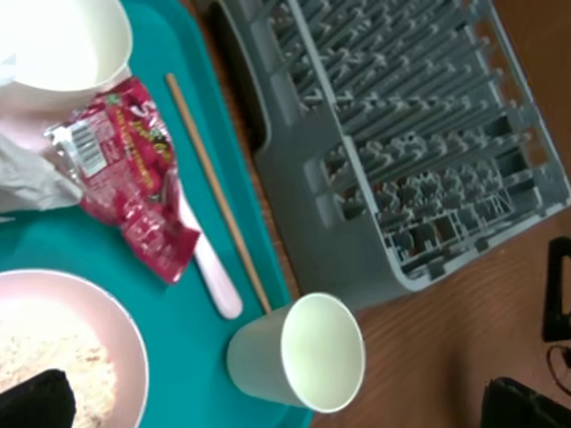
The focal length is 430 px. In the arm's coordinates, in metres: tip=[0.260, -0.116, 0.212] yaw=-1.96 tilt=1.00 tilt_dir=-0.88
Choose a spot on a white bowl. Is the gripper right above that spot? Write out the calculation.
White bowl: pixel (31, 286)
Spot straight below the gripper: (58, 401)
Error right in the image ~ -0.032 m
Error up in the image ~ 0.059 m
Image right, in the arm's axes = (cos(yaw), sin(yaw)) = (cos(-1.96), sin(-1.96)) = (-0.379, -0.925)
Image up, in the arm's axes = (-sin(yaw), cos(yaw)) = (0.925, -0.379)
Move = error right * image right + error up * image up = -0.032 * (-0.379, -0.925) + 0.059 * (0.925, -0.379) = (0.067, 0.007) m
New position = tip + move = (0.260, -0.116) + (0.067, 0.007) = (0.327, -0.109) m
Distance to move = sqrt(0.067**2 + 0.007**2) = 0.067 m
Lined up (within 0.02 m)? 0.067 >= 0.02, so no
